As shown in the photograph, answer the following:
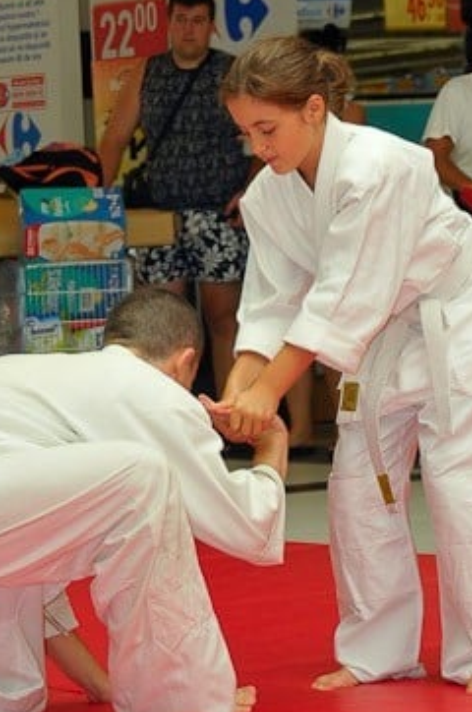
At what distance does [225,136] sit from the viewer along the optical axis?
815cm

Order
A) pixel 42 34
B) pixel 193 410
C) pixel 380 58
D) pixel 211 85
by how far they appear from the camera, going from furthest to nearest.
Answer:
pixel 380 58
pixel 42 34
pixel 211 85
pixel 193 410

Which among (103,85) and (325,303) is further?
(103,85)

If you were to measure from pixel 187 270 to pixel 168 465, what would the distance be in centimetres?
431

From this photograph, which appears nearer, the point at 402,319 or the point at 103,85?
the point at 402,319

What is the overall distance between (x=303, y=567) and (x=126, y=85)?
292 cm

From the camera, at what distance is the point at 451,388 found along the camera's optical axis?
4.33 m

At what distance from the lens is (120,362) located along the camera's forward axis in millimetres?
4011

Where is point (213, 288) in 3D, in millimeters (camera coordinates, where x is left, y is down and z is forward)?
(80, -241, 8208)

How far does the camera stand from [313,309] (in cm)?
423

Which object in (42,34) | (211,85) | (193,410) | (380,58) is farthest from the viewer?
(380,58)

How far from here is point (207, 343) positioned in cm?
857

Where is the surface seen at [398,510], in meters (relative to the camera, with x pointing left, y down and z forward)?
(-0.31, 0.30, 4.49)

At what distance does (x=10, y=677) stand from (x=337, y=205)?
3.46 feet

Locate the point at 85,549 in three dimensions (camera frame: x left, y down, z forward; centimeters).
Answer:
(25, 33, 389)

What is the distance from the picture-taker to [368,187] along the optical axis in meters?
4.24

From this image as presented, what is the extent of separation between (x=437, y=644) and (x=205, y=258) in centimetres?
338

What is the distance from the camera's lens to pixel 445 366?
4.33 metres

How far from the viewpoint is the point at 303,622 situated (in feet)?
17.2

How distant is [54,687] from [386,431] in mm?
831

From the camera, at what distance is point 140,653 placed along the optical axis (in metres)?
3.91

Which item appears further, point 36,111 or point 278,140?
point 36,111

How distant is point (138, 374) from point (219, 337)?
4309mm
